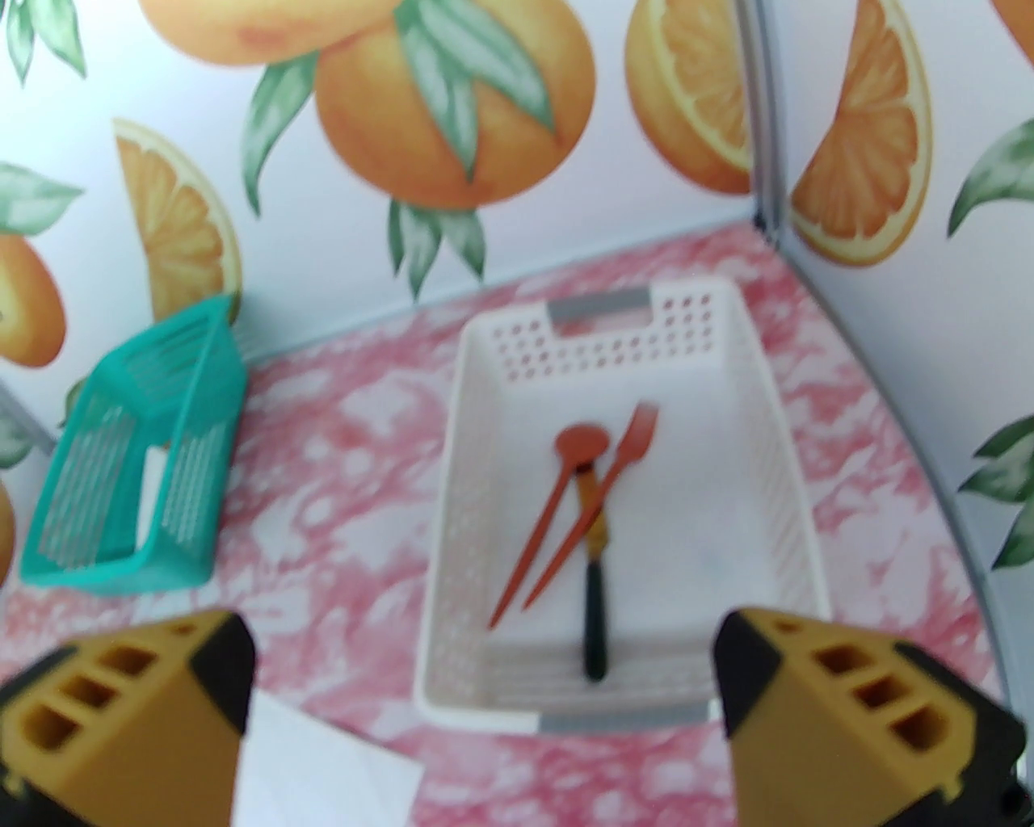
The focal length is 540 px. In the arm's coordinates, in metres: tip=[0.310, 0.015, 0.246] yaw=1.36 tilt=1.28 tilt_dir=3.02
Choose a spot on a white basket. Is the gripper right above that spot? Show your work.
White basket: at (712, 532)
Going straight down, the gripper lands at: (613, 751)
Offset right in the picture ≈ 0.084 m
Offset up in the picture ≈ 0.134 m
Picture right, in the arm's axes = (cos(yaw), sin(yaw)) = (cos(1.36), sin(1.36)) = (0.209, 0.978)
Picture up, in the arm's axes = (-sin(yaw), cos(yaw)) = (-0.978, 0.209)
Move = offset right · picture right + offset up · picture up = 0.084 · (0.209, 0.978) + 0.134 · (-0.978, 0.209) = (-0.113, 0.110) m
New position = tip + move = (0.310, 0.015) + (-0.113, 0.110) = (0.197, 0.125) m
Length of the move = √((-0.113)² + 0.110²) = 0.158 m
Lined up (within 0.02 m)? 0.158 ≥ 0.02, so no
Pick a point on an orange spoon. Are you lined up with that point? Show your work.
Orange spoon: at (583, 443)
Going straight down, the gripper lands at: (613, 751)
Offset right in the picture ≈ 0.006 m, after correcting for the viewing angle (in raw pixels, the point is left of the landing spot)
Offset up in the picture ≈ 0.226 m
Picture right, in the arm's axes = (cos(yaw), sin(yaw)) = (cos(1.36), sin(1.36)) = (0.209, 0.978)
Picture up, in the arm's axes = (-sin(yaw), cos(yaw)) = (-0.978, 0.209)
Move = offset right · picture right + offset up · picture up = 0.006 · (0.209, 0.978) + 0.226 · (-0.978, 0.209) = (-0.220, 0.053) m
New position = tip + move = (0.310, 0.015) + (-0.220, 0.053) = (0.090, 0.068) m
Length of the move = √((-0.220)² + 0.053²) = 0.226 m
Lined up (within 0.02 m)? 0.226 ≥ 0.02, so no
